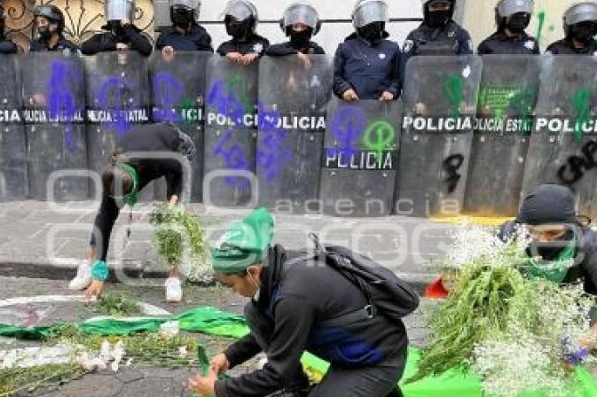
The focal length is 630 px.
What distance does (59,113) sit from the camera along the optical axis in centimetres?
677

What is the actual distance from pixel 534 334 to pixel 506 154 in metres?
4.07

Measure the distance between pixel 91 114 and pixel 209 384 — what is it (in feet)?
15.3

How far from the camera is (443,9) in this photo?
21.7 feet

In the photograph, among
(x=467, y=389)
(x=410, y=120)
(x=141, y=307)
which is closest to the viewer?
(x=467, y=389)

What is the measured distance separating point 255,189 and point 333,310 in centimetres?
413

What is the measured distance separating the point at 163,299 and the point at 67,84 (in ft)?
10.2

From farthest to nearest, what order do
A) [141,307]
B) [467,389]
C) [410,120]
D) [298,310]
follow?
1. [410,120]
2. [141,307]
3. [467,389]
4. [298,310]

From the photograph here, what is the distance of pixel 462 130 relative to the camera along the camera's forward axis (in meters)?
6.44

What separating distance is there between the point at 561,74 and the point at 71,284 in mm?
4902

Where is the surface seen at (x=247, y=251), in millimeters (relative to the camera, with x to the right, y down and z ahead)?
(-217, 226, 2705)

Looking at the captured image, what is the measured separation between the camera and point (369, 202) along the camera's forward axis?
21.8 ft

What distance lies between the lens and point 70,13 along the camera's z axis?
917 centimetres

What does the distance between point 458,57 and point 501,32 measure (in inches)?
35.8

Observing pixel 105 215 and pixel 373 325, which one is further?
pixel 105 215

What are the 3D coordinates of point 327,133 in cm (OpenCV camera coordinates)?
(30, -67, 652)

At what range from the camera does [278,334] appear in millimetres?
2728

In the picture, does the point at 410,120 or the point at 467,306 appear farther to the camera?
the point at 410,120

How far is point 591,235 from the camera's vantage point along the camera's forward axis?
3.21 m

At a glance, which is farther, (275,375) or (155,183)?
(155,183)

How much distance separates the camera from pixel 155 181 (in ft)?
22.7

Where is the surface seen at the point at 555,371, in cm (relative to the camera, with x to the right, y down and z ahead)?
(113, 76, 276)

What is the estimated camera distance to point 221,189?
6907mm
